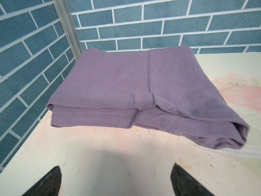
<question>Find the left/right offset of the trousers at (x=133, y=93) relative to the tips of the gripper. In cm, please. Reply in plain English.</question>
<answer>Measured left/right from the fingertips, the trousers at (x=133, y=93) sits 3.1 cm to the right.</answer>
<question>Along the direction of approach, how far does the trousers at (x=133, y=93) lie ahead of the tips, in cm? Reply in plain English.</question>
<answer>Looking down the gripper's axis, the fingertips are behind the trousers at (x=133, y=93) by 13.9 cm.</answer>
